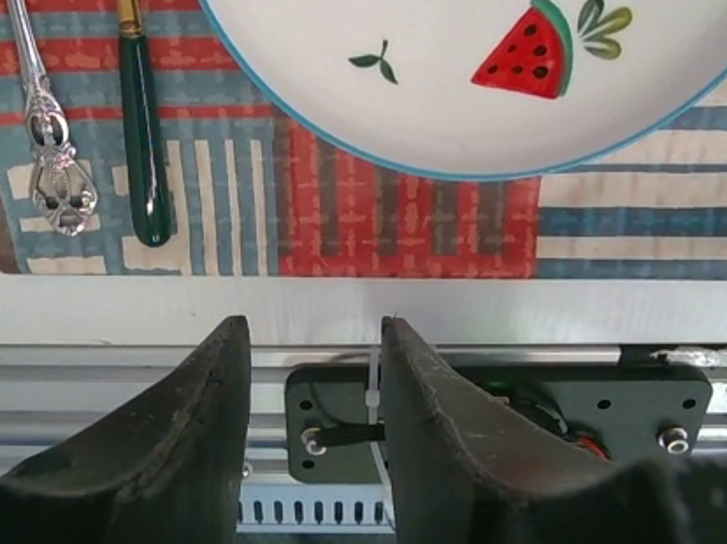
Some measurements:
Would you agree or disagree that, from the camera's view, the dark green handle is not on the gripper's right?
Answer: Agree
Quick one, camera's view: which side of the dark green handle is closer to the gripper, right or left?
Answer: Right
